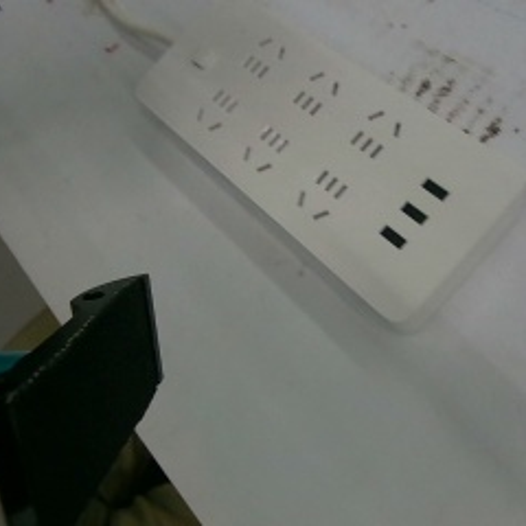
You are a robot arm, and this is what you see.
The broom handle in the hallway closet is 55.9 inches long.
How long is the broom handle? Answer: 55.9 inches
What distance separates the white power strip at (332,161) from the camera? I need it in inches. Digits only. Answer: 9.0
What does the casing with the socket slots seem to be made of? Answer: It seems to be made of white plastic.
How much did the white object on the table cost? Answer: I can't tell its price from the photo.
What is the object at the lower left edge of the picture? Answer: It looks like a black gripper finger, probably part of the device holding the camera.
